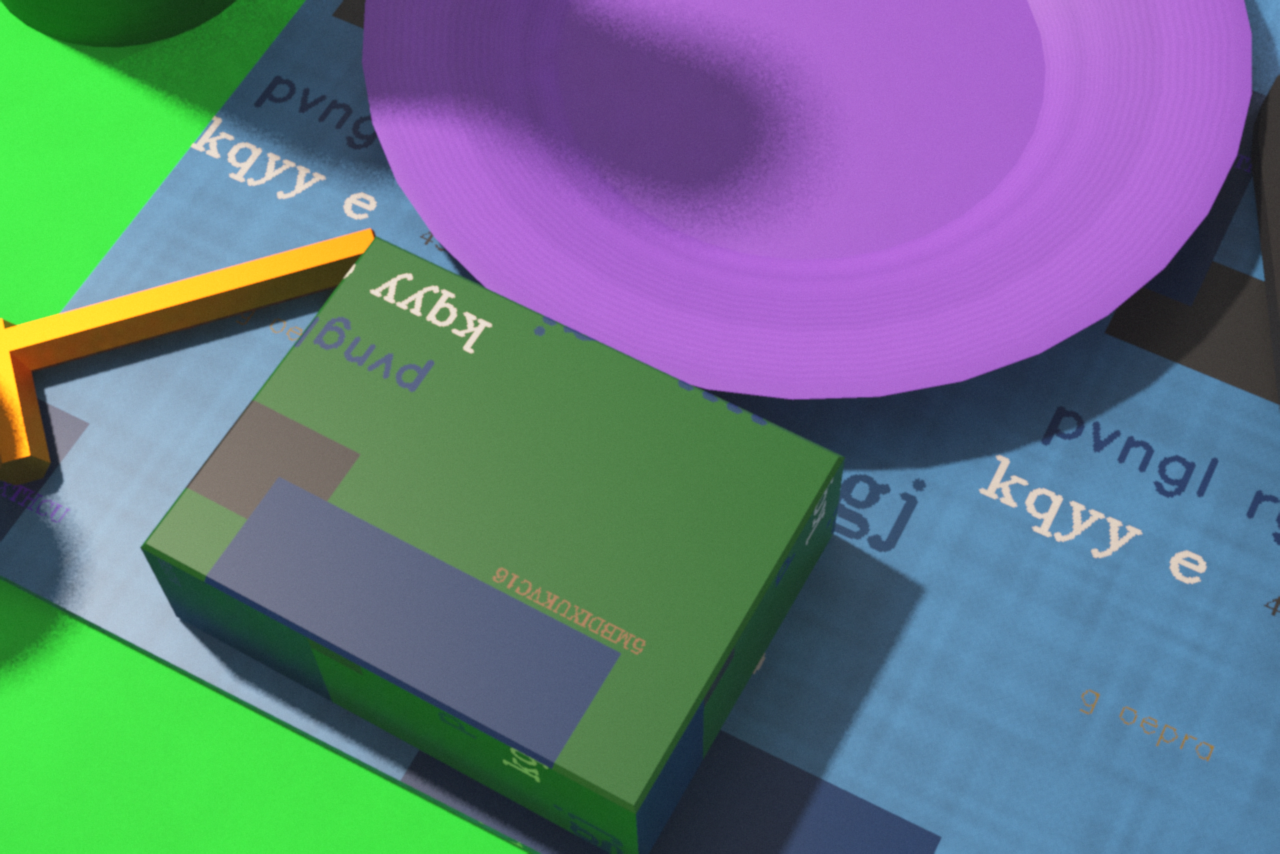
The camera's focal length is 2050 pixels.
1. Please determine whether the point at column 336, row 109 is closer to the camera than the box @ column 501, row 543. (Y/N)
N
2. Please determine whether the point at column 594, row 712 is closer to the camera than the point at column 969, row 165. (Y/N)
Y
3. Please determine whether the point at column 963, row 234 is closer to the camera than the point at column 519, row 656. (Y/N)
N
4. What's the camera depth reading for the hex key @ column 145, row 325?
36.5 centimetres
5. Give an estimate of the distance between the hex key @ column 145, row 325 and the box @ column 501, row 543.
8.9 centimetres
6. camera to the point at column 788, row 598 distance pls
33.5 centimetres
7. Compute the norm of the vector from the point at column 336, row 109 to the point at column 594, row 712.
14.8 centimetres
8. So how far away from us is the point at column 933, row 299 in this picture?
35.8 centimetres
